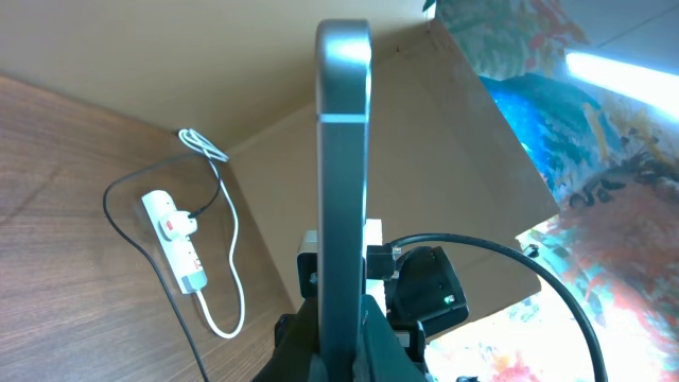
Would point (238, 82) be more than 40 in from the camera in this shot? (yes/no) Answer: No.
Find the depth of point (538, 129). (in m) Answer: Estimated at 2.231 m.
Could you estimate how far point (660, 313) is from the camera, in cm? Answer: Point (660, 313) sits about 200.8 cm away.
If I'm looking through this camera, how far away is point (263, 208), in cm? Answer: Somewhere near 105.7 cm.
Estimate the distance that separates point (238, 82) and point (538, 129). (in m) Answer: About 2.102 m.
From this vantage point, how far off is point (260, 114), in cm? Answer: Somewhere near 97.7 cm.
